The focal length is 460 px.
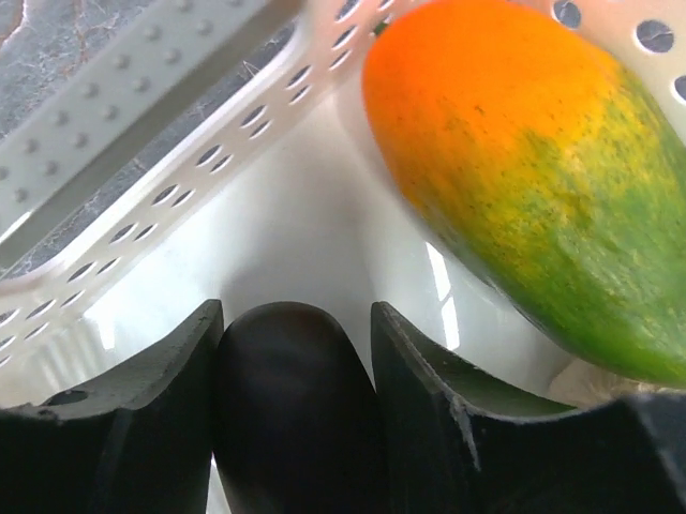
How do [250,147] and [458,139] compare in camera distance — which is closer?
[458,139]

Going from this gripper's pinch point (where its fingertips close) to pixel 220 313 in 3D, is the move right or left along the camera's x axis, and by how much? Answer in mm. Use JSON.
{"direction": "left", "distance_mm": 22}

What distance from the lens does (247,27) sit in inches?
2.89

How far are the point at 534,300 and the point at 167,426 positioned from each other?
0.085 metres

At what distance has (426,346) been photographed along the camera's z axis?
105 millimetres

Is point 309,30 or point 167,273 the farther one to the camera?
point 167,273

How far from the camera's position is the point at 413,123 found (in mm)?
107

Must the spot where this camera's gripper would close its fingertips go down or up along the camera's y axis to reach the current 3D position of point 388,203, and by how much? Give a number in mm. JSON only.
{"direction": "up", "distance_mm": 35}

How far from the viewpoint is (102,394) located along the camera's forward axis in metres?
0.072

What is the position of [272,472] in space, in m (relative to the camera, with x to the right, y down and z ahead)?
(-0.016, 0.049, 0.103)

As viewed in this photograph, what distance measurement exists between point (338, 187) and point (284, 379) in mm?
69

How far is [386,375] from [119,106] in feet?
0.271

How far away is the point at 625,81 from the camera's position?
100 mm

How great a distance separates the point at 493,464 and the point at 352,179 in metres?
0.111

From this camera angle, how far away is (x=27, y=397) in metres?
0.148

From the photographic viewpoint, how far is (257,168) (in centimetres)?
14.9

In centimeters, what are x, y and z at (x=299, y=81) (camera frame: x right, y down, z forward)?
(-1.1, -4.6, 12.0)

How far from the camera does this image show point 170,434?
0.076 m

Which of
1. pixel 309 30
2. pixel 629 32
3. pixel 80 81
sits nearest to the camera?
pixel 80 81

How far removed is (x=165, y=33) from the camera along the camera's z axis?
6.8 cm

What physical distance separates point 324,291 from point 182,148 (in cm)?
7.0

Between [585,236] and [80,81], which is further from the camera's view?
[585,236]

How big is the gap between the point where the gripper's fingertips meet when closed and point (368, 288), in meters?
0.025

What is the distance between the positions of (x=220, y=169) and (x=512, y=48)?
8.1 cm

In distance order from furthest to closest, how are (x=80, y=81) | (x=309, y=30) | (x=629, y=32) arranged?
(x=629, y=32)
(x=309, y=30)
(x=80, y=81)

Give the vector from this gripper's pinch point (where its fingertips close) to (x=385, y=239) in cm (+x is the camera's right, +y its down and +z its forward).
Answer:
(2.8, -2.3, 0.8)

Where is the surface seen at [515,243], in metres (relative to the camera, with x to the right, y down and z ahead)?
(0.038, -0.003, 0.106)
